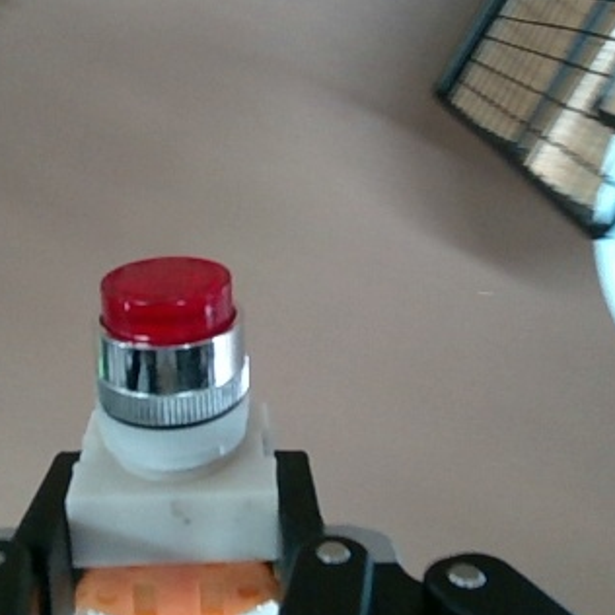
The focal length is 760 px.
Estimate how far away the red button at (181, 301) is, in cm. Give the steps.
Physical size ≈ 2.2 cm
Edge pixels: (102, 301), (232, 301)
Apparent size = 232 − 102 = 130 px
Depth = focal length × physical size / apparent size = 760 × 2.2 / 130 = 12.9 cm
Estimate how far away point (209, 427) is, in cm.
12.9
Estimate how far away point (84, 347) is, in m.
0.505
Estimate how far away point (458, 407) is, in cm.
49.3
